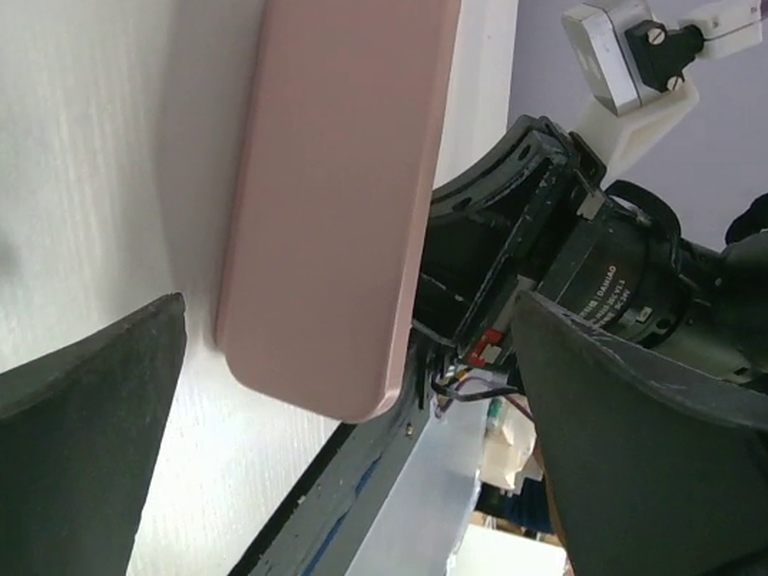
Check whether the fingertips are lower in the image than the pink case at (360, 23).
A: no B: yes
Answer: B
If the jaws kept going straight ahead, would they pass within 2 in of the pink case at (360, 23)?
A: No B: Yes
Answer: B
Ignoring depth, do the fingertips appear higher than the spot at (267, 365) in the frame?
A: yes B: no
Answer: A
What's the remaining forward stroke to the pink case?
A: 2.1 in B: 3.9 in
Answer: B
